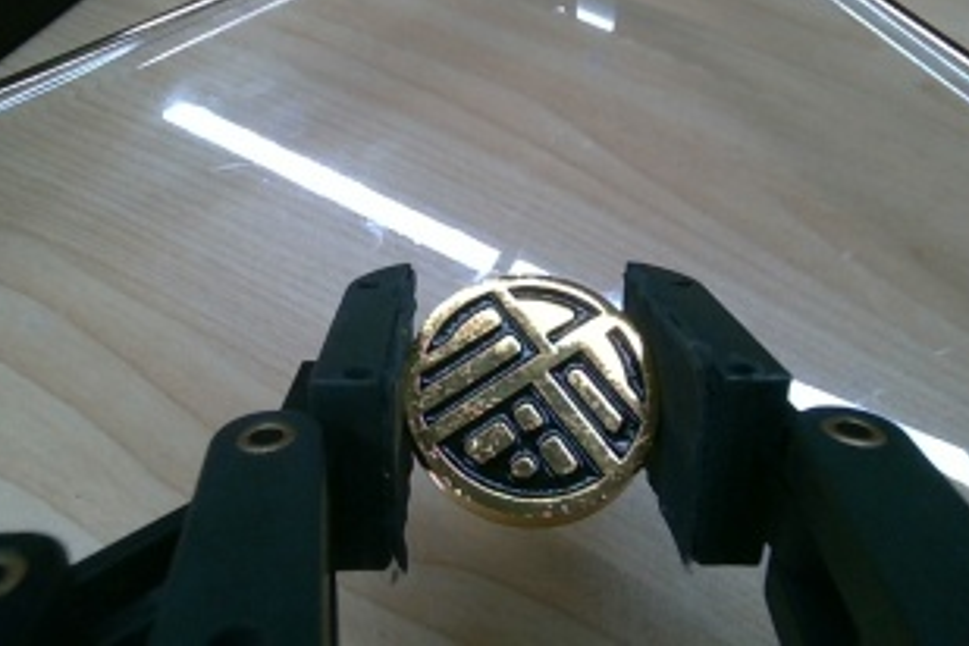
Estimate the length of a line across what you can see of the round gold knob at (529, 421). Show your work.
True size: about 3.2 cm
Opposite edges: (529, 277), (529, 525)
Apparent size = 525 - 277 = 248 px
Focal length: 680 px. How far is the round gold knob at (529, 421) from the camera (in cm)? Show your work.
Depth = focal length * true size / apparent size = 680 * 3.2 / 248 = 8.8 cm
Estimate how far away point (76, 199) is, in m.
0.16
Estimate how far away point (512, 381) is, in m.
0.09
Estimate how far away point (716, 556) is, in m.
0.07
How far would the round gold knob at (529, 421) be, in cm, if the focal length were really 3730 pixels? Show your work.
Depth = focal length * true size / apparent size = 3730 * 3.2 / 248 = 48.1 cm
